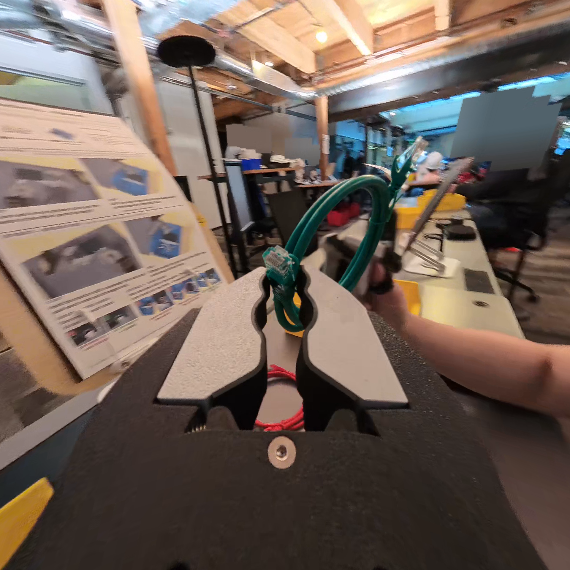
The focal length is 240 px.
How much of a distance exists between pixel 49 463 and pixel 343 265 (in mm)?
518

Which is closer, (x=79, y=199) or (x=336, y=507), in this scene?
(x=336, y=507)

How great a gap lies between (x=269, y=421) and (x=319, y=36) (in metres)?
6.409

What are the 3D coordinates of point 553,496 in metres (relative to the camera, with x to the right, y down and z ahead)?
(0.311, 0.244, 0.276)

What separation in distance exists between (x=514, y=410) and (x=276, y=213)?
1353 millimetres

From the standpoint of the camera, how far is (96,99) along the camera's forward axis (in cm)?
316.7

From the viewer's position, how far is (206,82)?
182.78 inches

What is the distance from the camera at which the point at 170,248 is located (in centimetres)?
44.0

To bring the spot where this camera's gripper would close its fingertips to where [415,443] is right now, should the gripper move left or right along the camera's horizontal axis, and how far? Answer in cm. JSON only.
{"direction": "right", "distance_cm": 3.1}

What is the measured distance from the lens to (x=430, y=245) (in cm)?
125.6

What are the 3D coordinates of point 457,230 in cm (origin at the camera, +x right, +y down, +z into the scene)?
(93.9, -29.7, 130.4)

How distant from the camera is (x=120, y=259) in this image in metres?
0.372

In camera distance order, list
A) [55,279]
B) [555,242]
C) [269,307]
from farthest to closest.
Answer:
1. [555,242]
2. [269,307]
3. [55,279]

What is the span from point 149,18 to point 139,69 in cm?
55.0

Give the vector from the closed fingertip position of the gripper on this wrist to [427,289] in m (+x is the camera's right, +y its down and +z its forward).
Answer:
(0.452, 0.022, 0.615)

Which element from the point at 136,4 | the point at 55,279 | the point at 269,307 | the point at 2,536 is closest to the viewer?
the point at 2,536

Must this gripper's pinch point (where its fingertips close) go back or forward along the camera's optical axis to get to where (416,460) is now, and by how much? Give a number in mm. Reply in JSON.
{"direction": "back", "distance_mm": 95}

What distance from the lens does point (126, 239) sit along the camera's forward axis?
1.265 ft

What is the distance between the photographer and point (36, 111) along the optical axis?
0.384 metres

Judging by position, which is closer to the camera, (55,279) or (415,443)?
(415,443)

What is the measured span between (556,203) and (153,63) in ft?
13.972

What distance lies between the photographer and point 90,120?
0.440 metres

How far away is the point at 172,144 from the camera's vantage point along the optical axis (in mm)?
4687

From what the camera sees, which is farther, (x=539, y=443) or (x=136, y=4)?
(x=136, y=4)

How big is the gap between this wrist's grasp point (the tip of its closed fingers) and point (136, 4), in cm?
345.1

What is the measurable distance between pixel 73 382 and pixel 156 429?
1.173 feet

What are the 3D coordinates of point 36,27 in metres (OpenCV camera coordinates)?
(-2.411, -2.500, 2.325)
